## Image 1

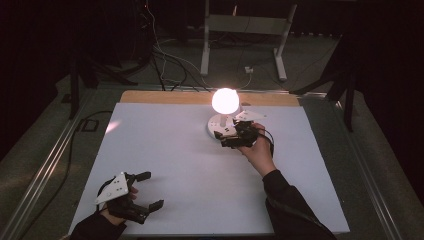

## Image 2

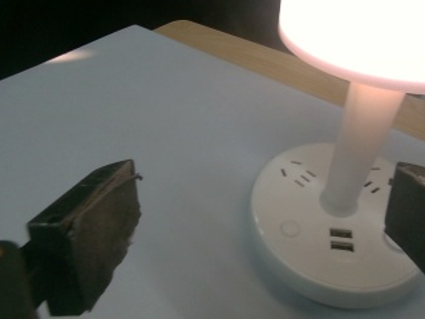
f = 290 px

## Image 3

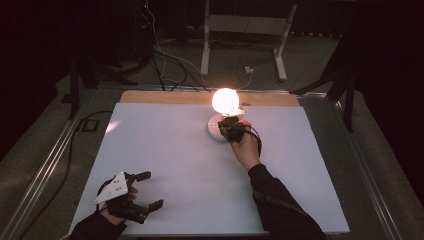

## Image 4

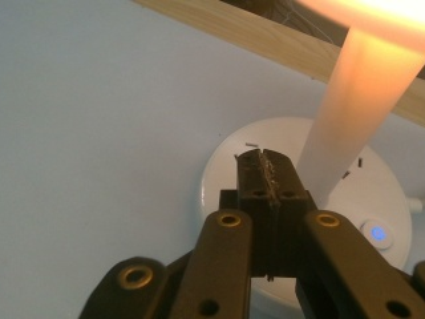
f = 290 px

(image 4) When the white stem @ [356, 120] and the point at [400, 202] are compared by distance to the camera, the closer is the white stem @ [356, 120].
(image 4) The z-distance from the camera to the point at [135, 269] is 2in.
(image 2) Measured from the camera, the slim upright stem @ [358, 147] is 5in away.
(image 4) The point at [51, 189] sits 7in from the camera.
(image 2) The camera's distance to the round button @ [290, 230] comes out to 7in.
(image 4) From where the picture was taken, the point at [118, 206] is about 7in away.
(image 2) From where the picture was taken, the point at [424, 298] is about 7in away.
